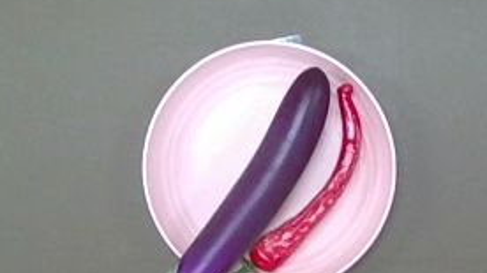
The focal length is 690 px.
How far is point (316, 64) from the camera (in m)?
0.53
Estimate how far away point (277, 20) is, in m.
0.55
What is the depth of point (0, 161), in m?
0.56
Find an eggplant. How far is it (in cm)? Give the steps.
Position in the image: (253, 194)
Edge pixels: (220, 204), (262, 230)
Apparent span = sqrt((262 - 220)**2 + (230 - 204)**2) = 49 px
Physical span ~ 3.7 cm
Distance = focal length * physical span / apparent span = 690 * 3.7 / 49 = 52.1 cm
